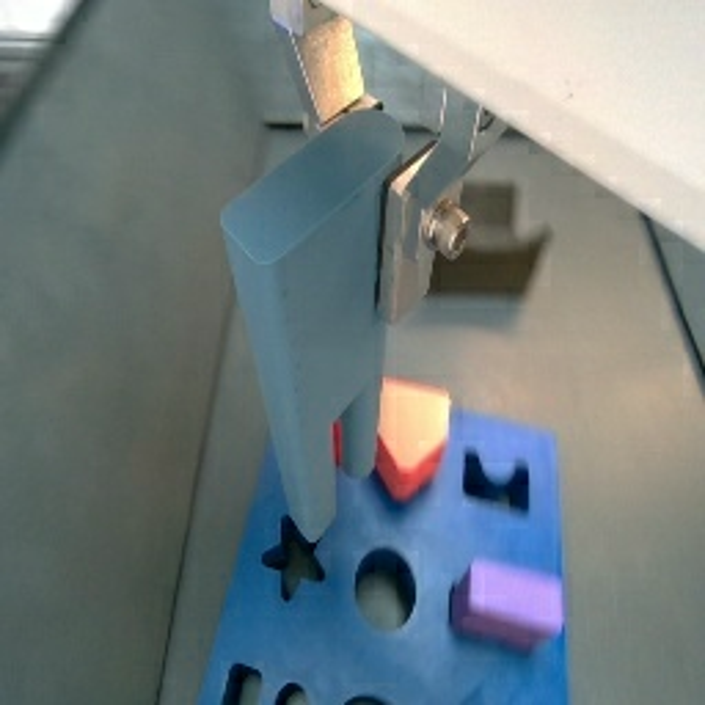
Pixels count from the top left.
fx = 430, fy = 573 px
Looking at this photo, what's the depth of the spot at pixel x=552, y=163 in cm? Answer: 57.9 centimeters
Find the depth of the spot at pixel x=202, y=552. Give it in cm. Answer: 35.8 centimeters
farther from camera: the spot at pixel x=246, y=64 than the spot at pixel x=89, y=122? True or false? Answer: true
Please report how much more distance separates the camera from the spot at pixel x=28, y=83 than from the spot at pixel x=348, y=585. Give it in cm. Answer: 6.1 centimeters
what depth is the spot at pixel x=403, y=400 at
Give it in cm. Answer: 30.4 centimeters
